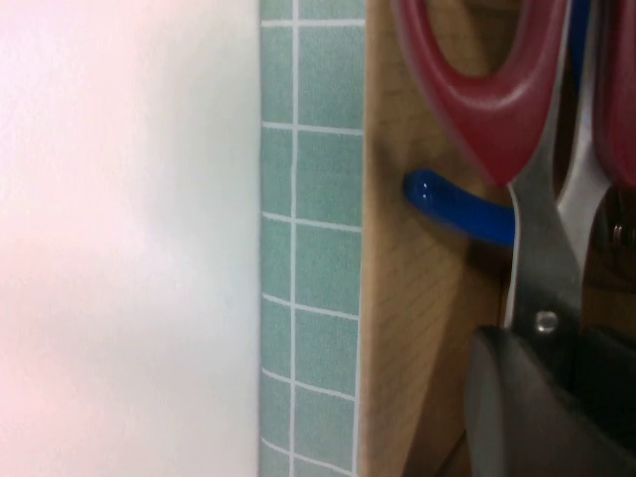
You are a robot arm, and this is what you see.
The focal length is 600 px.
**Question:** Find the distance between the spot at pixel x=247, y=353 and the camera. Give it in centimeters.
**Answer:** about 37.6 centimeters

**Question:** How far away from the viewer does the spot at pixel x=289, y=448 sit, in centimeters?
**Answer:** about 38.3 centimeters

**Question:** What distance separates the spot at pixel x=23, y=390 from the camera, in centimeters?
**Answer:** about 24.5 centimeters

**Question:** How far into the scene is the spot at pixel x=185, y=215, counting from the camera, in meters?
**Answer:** about 0.305 meters

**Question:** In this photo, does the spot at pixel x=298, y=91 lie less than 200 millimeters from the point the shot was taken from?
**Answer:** no

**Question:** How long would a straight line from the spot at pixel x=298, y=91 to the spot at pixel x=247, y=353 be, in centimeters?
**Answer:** about 16.3 centimeters

